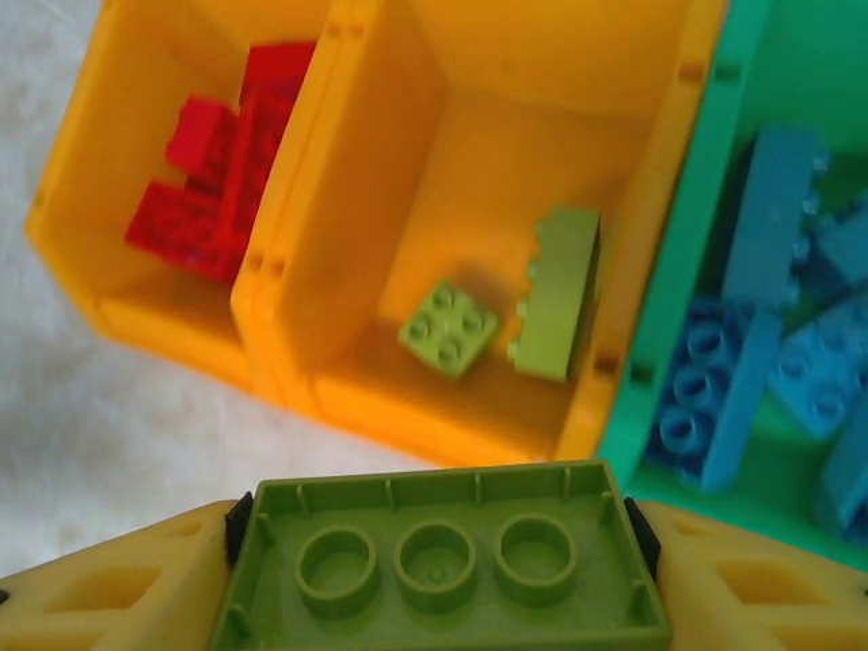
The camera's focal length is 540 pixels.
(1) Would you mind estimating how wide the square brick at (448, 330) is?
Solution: ~3.2 centimeters
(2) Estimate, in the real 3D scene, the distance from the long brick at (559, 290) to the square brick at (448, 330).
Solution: ~4.9 centimeters
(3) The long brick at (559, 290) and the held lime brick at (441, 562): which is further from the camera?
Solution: the long brick
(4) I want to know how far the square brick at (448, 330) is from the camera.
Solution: ~22.1 centimeters
